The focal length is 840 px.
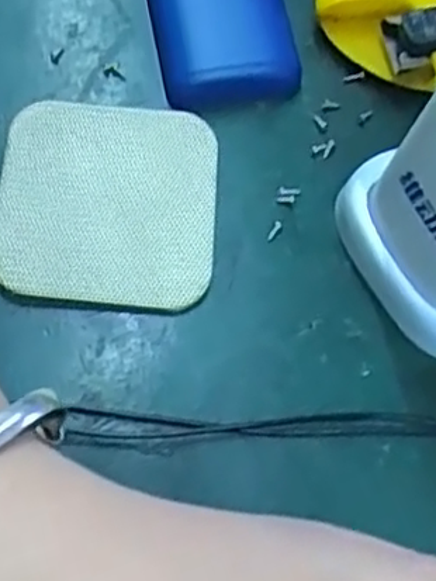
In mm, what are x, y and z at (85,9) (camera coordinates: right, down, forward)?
(-45, -96, 277)

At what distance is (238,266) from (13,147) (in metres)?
0.078

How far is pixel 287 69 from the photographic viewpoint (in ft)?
0.889

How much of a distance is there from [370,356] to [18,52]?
0.144 metres

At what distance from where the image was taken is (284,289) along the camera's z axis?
25.2cm

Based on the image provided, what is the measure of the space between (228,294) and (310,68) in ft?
0.278

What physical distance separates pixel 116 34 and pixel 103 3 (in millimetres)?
14

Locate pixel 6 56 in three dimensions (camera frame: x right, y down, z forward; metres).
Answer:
(-0.068, -0.075, 0.260)

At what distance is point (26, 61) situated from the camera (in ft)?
0.857

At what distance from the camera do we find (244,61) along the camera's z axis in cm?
26.3

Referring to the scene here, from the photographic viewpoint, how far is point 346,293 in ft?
0.835

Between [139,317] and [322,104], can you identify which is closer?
[139,317]

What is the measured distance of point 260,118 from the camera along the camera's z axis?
0.890 feet

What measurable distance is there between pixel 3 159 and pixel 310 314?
0.103m

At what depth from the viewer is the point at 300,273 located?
0.836 feet

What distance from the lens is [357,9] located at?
273 millimetres

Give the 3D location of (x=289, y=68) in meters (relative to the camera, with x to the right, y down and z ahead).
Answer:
(0.023, -0.072, 0.272)

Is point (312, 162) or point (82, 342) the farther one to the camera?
point (312, 162)

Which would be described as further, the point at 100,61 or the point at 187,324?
the point at 100,61

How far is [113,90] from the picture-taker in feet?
0.879

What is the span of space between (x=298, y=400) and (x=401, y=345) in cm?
3.6
